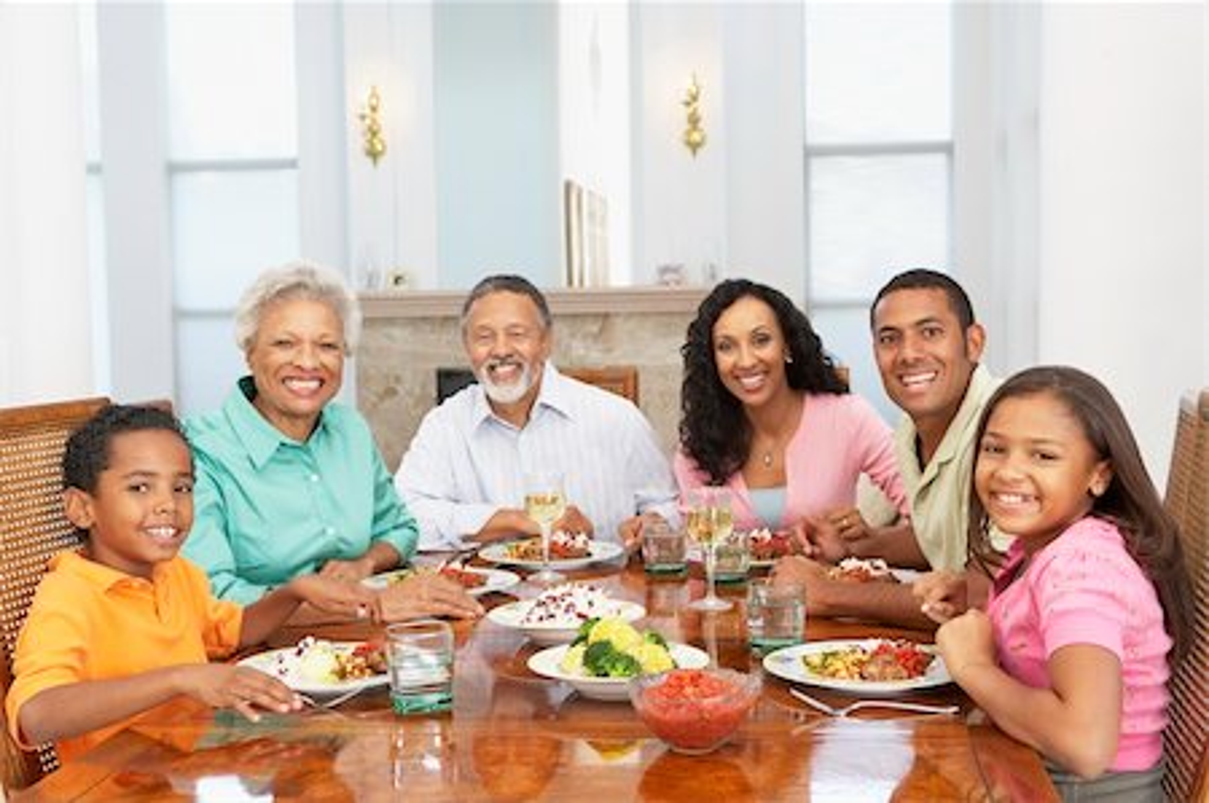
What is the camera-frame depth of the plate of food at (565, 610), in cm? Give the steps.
Opposite edges: (486, 619), (644, 609)
True size parallel to the image plane ~ 20.9 cm
Apparent size = sqrt((644 - 486)**2 + (619 - 609)**2) = 158 px
Focal length ~ 1410 px
Distance from the camera = focal length * true size / apparent size = 1410 * 20.9 / 158 = 186.5 cm
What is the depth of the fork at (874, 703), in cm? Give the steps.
Opposite edges: (790, 695), (957, 714)
True size parallel to the image plane ~ 18.4 cm
Apparent size = sqrt((957 - 790)**2 + (714 - 695)**2) = 168 px
Distance from the camera = focal length * true size / apparent size = 1410 * 18.4 / 168 = 154.4 cm
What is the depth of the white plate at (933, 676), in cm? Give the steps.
Opposite edges: (762, 668), (946, 668)
True size parallel to the image plane ~ 21.3 cm
Apparent size = 946 - 762 = 184 px
Distance from the camera = focal length * true size / apparent size = 1410 * 21.3 / 184 = 163.2 cm
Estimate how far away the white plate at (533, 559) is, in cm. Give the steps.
Opposite edges: (477, 556), (624, 554)
True size parallel to the image plane ~ 26.2 cm
Apparent size = sqrt((624 - 477)**2 + (556 - 554)**2) = 147 px
Distance from the camera = focal length * true size / apparent size = 1410 * 26.2 / 147 = 251.3 cm
